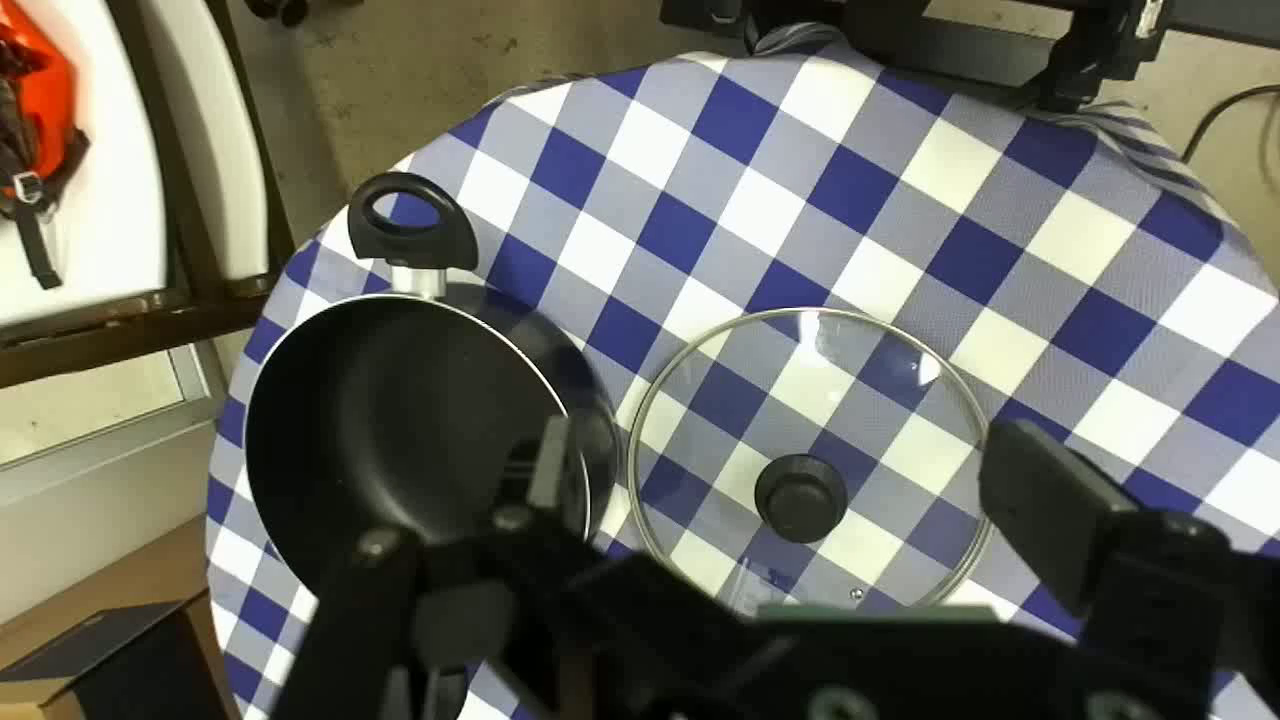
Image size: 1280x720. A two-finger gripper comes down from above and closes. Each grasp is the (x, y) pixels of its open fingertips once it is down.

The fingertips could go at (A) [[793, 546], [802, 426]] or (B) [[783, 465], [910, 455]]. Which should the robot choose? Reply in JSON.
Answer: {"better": "A", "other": "finger_hits_object"}

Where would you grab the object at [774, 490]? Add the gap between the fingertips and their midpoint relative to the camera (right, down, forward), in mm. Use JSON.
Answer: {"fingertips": [[741, 480], [861, 497]], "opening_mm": 79, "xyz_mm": [107, 85, 490]}

